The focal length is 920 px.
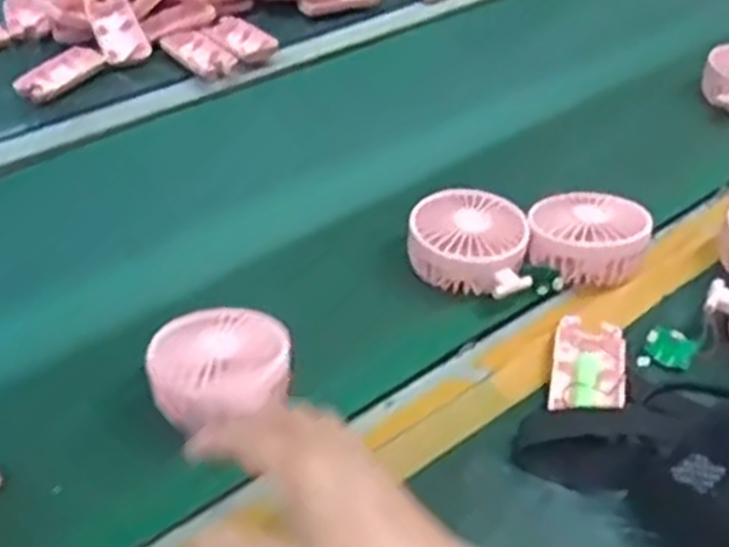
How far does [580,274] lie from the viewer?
0.67 m

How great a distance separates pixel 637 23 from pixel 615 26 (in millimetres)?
35

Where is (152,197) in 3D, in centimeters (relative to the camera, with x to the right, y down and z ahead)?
(-19.8, -7.1, 84.8)

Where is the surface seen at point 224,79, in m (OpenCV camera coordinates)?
(-0.137, -0.190, 0.892)

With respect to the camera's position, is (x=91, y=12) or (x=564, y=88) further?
(x=564, y=88)

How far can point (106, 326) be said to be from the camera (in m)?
0.82

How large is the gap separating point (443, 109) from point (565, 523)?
23.55 inches

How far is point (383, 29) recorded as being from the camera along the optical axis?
1.01 m

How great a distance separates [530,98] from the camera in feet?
3.59

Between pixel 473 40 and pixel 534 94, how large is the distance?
98mm

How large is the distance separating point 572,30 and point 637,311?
0.58 metres

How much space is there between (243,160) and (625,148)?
15.21 inches

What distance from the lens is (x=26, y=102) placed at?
83.6cm

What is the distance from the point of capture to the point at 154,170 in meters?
0.85

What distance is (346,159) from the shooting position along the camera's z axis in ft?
3.15

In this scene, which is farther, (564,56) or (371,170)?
(564,56)

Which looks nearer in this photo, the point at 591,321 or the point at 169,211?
the point at 591,321

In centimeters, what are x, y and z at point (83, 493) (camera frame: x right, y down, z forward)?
(-16.1, 12.6, 51.6)

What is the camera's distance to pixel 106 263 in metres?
0.82

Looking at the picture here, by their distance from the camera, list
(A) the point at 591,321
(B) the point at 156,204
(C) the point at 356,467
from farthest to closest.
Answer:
(B) the point at 156,204 > (A) the point at 591,321 > (C) the point at 356,467

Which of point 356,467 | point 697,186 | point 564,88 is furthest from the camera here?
point 564,88

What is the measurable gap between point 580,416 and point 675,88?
47.0cm

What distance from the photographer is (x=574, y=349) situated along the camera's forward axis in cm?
62.1
